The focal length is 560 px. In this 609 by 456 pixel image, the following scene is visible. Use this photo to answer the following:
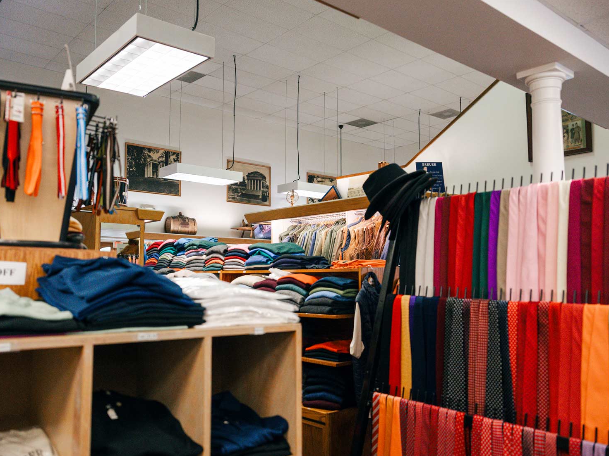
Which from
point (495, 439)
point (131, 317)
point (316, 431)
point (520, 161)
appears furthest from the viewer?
point (520, 161)

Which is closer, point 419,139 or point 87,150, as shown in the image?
point 87,150

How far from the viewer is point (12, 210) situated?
4.79ft

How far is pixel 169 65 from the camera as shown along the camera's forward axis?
3677mm

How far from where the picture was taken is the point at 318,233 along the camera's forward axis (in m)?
4.64

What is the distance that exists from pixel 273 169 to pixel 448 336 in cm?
783

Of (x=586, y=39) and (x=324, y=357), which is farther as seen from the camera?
(x=586, y=39)

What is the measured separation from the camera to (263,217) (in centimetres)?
537

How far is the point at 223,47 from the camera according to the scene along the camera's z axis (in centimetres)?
650

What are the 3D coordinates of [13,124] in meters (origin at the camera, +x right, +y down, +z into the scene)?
(-0.75, -0.27, 1.44)

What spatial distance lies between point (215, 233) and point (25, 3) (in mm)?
4345

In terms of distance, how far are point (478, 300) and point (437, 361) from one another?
30 centimetres

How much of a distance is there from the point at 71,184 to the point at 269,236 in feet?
20.4

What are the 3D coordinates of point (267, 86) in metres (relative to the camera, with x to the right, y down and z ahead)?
(-0.52, -2.02, 7.98)

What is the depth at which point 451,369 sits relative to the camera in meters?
2.19

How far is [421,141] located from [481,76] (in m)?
3.28

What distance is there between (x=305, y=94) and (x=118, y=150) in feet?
22.3

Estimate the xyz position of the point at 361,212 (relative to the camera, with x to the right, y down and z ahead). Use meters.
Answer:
(0.46, -0.13, 4.52)

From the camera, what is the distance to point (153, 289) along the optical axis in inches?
54.4

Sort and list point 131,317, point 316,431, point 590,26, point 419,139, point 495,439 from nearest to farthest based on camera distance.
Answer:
point 131,317 < point 495,439 < point 316,431 < point 590,26 < point 419,139

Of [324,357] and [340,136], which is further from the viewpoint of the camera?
[340,136]

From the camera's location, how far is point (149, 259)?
19.4 feet

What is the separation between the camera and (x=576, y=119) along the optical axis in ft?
19.0
